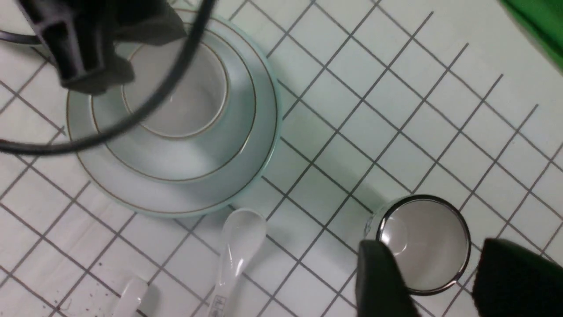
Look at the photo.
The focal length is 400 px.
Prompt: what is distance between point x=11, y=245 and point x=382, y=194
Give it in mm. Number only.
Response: 330

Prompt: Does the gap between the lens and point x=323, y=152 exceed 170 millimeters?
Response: Yes

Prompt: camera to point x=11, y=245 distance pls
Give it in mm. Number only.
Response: 339

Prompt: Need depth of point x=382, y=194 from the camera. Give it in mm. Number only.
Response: 383

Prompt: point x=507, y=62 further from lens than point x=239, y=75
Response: Yes

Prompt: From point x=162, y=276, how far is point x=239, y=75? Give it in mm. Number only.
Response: 190

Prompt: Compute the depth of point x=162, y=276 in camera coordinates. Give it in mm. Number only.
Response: 353

